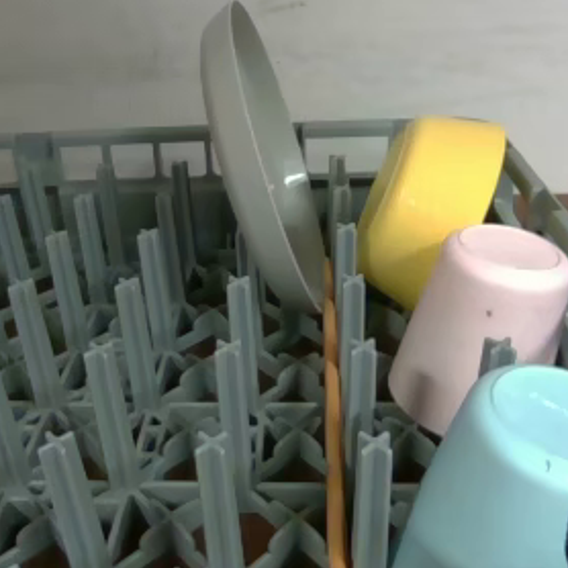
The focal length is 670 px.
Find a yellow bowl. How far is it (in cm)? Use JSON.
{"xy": [436, 182], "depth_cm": 33.4}
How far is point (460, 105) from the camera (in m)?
0.57
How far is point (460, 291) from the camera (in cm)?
28.3
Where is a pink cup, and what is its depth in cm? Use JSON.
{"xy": [499, 287], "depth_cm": 27.5}
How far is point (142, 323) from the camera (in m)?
0.32
